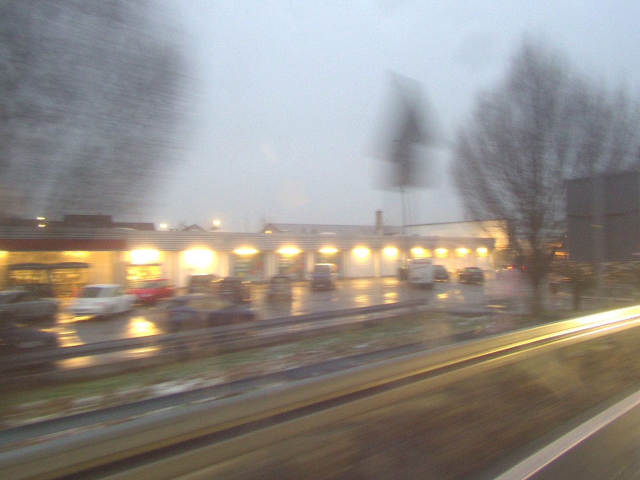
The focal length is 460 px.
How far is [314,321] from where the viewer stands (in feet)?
63.3

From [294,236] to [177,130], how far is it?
4067 centimetres

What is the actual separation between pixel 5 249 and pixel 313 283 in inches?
1195

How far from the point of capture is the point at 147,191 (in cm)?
602

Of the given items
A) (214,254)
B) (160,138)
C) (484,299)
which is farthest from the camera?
(214,254)

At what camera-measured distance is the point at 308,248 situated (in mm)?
48224

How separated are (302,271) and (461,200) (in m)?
35.4

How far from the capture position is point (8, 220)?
448cm

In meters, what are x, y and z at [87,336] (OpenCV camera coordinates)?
(-8.40, 3.36, 16.51)

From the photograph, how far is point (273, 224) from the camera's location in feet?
258

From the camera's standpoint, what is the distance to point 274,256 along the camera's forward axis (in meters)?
45.4

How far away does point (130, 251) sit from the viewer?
37.1 metres

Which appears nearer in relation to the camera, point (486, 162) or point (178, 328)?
point (486, 162)

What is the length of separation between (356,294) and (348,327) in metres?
13.1

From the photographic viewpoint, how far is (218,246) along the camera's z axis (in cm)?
4136

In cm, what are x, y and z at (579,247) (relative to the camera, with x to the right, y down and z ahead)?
(557, 15, 1016)

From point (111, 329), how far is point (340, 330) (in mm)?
9158

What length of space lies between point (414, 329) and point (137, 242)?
25581 millimetres

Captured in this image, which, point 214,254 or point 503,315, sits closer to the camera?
point 503,315

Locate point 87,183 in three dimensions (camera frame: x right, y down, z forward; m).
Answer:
(-2.59, -0.61, 5.12)

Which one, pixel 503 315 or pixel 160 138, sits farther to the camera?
pixel 503 315

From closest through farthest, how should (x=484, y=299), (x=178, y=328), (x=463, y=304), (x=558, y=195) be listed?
1. (x=558, y=195)
2. (x=178, y=328)
3. (x=463, y=304)
4. (x=484, y=299)

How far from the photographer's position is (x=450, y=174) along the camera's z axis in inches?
526
